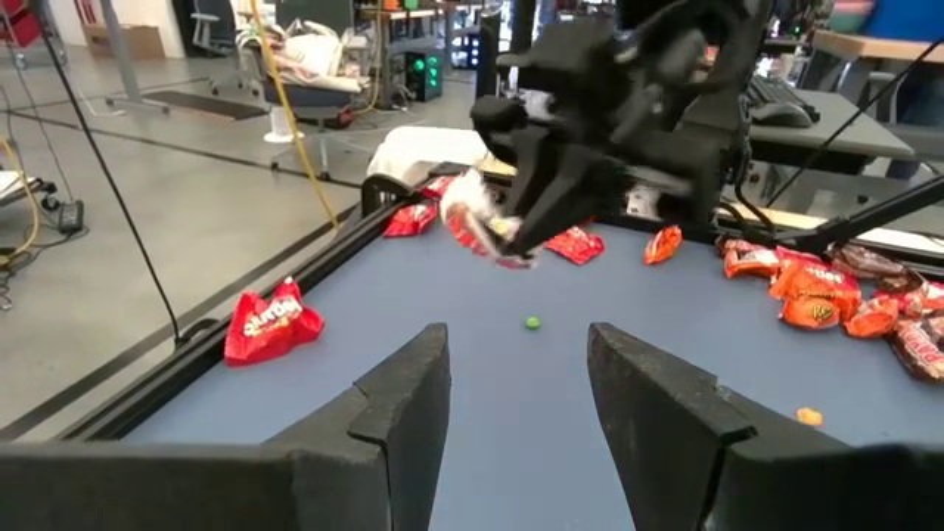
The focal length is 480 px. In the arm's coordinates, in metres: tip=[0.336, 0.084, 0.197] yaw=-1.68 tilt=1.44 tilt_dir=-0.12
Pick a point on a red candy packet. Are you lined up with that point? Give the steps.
Red candy packet: at (276, 325)
Where the gripper would land if lowered straight down: below the image
Gap right in the image: about -0.166 m
Gap up in the image: about 0.238 m
Image right, in the arm's axes = (cos(yaw), sin(yaw)) = (cos(-1.68), sin(-1.68)) = (-0.109, -0.994)
Image up, in the arm's axes = (-sin(yaw), cos(yaw)) = (0.994, -0.109)
Move = gap right * image right + gap up * image up = -0.166 * (-0.109, -0.994) + 0.238 * (0.994, -0.109) = (0.255, 0.139) m
Goal = tip + move = (0.336, 0.084) + (0.255, 0.139) = (0.591, 0.223) m
Distance to move = sqrt(0.255^2 + 0.139^2) = 0.290 m
Lined up (within 0.02 m)? 0.290 >= 0.02, so no
